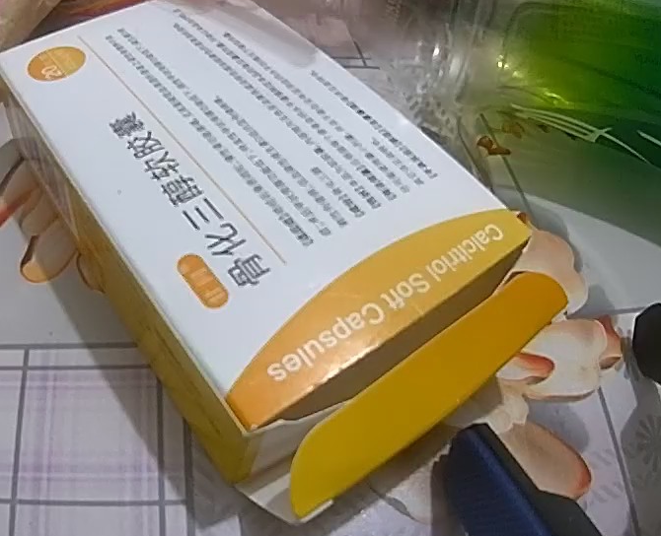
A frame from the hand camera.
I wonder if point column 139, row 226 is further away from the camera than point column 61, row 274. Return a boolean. false
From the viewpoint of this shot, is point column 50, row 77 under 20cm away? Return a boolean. true
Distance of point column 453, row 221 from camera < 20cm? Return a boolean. true
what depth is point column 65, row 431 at approx. 12.2cm
